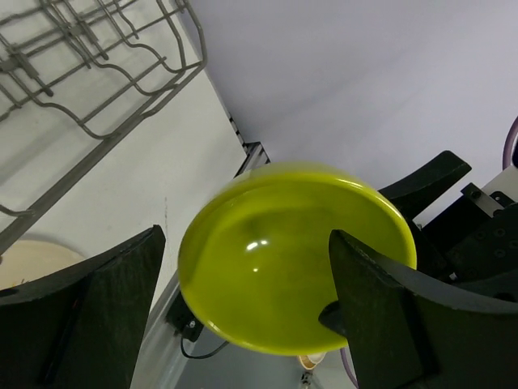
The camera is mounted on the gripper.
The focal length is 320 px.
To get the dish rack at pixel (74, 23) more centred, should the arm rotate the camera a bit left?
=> yes
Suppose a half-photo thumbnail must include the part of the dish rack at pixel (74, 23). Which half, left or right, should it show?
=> left
